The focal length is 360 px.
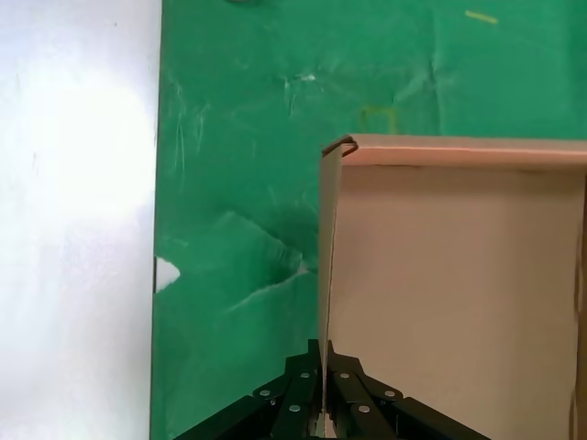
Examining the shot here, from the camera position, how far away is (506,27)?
41.7 cm

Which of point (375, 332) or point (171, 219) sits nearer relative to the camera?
point (375, 332)

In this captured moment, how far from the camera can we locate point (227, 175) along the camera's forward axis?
0.275 metres

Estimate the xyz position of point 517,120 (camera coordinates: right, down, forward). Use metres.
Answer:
(0.258, -0.118, 0.413)

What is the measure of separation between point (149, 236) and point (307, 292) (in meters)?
0.130

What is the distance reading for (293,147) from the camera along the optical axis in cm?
29.9

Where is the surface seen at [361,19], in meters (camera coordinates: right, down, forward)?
(0.063, -0.191, 0.336)

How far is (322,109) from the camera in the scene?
31.2 cm

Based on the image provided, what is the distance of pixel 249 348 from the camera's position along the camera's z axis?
27.3 centimetres

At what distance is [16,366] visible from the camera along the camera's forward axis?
0.218m

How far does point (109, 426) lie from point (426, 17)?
453 mm

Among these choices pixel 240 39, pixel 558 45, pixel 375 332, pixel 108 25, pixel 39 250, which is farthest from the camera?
pixel 558 45

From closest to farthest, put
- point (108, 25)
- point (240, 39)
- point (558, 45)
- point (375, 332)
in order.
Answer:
point (375, 332) < point (108, 25) < point (240, 39) < point (558, 45)

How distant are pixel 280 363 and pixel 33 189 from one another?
0.211m

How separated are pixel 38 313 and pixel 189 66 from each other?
0.198 meters

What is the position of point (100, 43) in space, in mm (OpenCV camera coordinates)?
(-136, -124, 247)

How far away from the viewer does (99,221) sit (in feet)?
0.788

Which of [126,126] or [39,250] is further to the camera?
[126,126]

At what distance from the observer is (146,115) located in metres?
0.256

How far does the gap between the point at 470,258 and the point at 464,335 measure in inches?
1.68

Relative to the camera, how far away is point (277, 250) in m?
0.287

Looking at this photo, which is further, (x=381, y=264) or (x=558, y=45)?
(x=558, y=45)

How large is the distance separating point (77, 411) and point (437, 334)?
9.02 inches
